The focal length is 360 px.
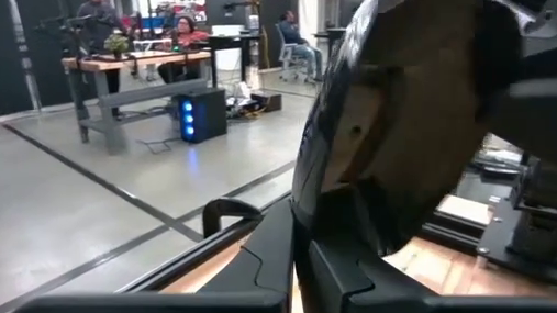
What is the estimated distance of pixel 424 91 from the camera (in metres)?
0.10

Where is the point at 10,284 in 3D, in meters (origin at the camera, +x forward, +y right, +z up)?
(1.638, -1.288, -0.618)

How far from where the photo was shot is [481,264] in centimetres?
50.0

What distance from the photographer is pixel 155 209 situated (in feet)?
7.66

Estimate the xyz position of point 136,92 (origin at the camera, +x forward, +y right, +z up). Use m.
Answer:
(3.254, -1.316, 0.590)

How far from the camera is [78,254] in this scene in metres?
1.87

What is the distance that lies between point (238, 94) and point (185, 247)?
9.119 feet

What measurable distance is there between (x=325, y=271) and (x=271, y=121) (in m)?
4.23

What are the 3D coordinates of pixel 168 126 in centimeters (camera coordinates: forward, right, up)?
(392.2, -122.5, 32.9)

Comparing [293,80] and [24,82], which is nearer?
[24,82]

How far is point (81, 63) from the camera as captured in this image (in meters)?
3.02

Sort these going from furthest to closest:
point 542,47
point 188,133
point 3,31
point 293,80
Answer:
point 293,80 > point 3,31 > point 188,133 > point 542,47

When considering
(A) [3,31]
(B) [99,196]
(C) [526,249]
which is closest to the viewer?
(C) [526,249]

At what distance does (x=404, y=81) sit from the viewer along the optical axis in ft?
0.31

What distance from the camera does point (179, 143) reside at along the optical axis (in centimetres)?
352.1

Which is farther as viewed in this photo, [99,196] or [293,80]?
[293,80]

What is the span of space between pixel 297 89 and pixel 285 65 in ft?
1.58

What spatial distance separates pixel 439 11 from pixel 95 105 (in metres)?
3.94

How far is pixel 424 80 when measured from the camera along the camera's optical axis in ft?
0.31

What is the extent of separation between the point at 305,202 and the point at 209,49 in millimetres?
3844

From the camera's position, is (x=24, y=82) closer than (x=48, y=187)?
No

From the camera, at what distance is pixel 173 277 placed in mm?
470

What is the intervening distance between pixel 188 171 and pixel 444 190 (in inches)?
113.68
